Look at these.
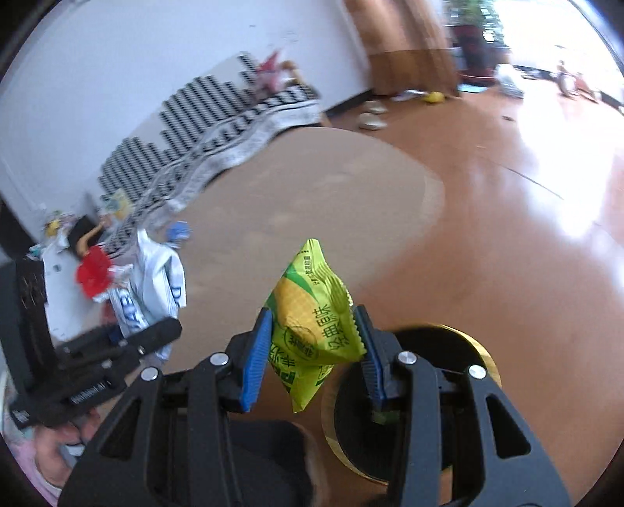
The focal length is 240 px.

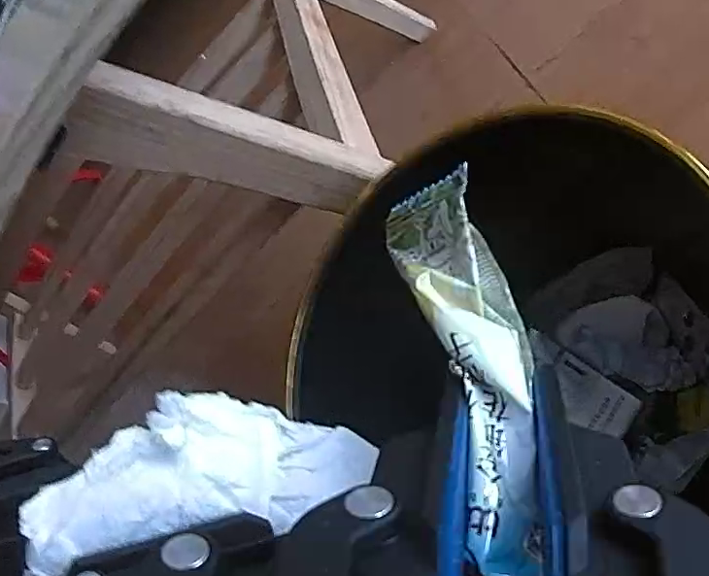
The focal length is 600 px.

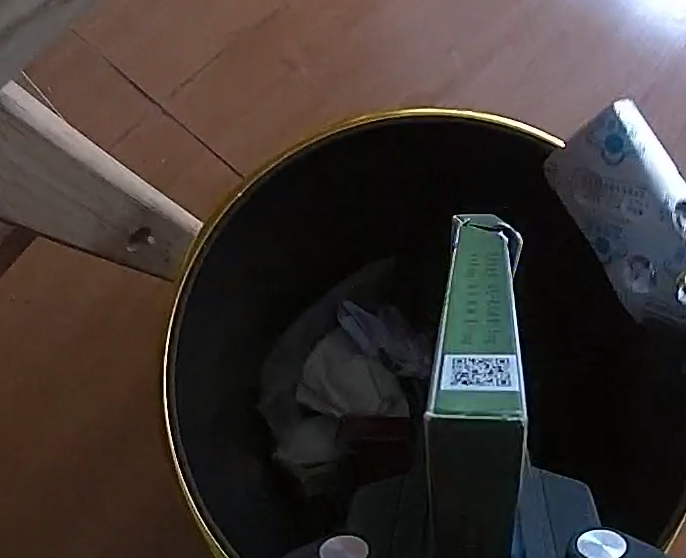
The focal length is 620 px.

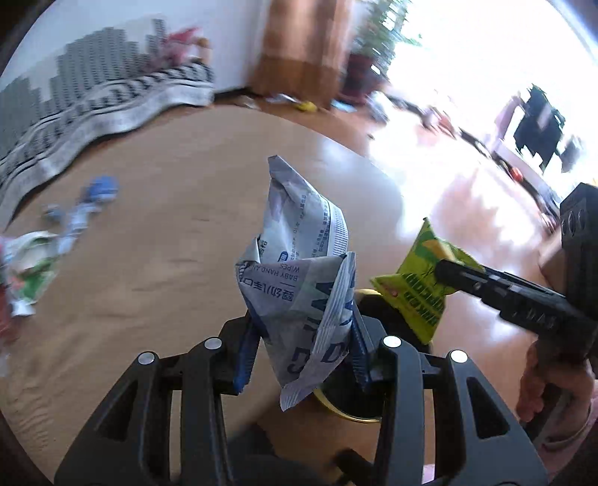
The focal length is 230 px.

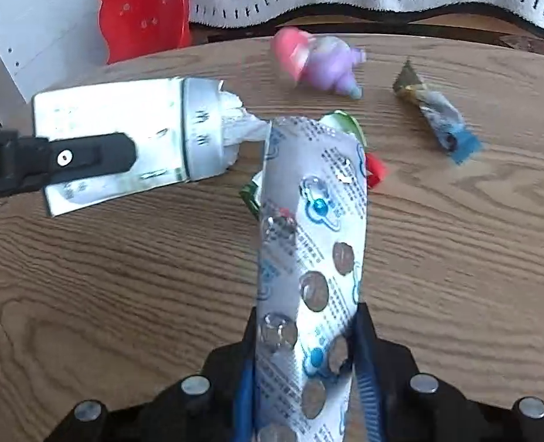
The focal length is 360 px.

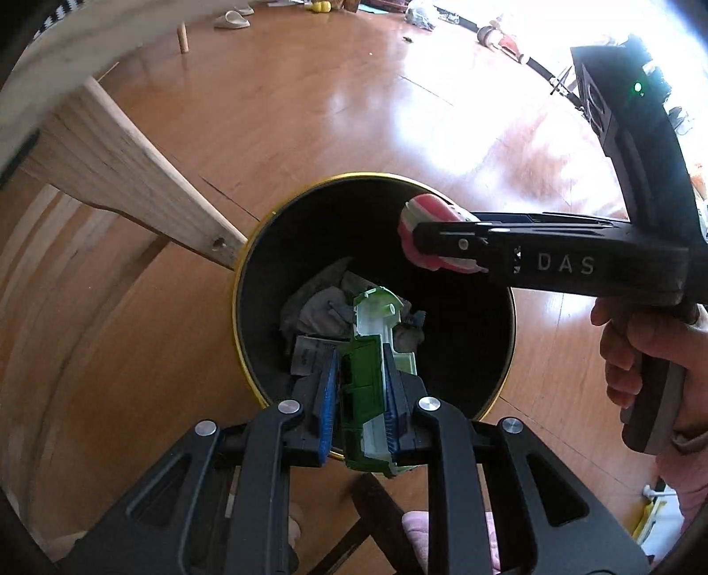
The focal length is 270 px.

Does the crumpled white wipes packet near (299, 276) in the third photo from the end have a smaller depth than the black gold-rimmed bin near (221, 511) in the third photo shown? Yes.
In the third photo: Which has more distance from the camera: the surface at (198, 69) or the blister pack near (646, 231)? The surface at (198, 69).
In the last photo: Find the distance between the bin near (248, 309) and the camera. Approx. 19.7 cm.
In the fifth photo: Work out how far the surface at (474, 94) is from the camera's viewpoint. Approx. 23.2 cm.
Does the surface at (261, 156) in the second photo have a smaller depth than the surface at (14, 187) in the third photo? No.
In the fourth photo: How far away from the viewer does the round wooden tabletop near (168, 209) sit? Approx. 23.8 cm.
